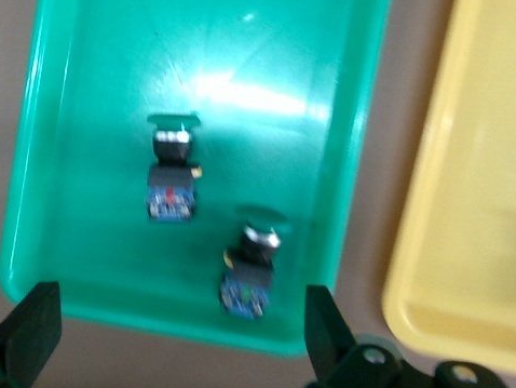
Lining up the fingers on the green tray at (x=225, y=3) means moving them 2.1 centimeters to the right and 14.8 centimeters up.
The lateral shift required before the jaws line up with the yellow tray at (x=457, y=292) is 20.7 centimeters to the right.
Measured along the approach axis, the fingertips are short of the yellow tray at (x=457, y=292) by 15.8 centimeters.
